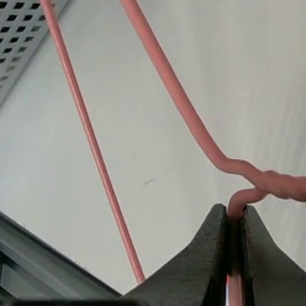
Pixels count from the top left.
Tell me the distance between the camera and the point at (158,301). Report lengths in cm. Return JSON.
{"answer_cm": 8}
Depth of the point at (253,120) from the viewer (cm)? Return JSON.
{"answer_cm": 27}
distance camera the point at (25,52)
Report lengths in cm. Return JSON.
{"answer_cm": 38}
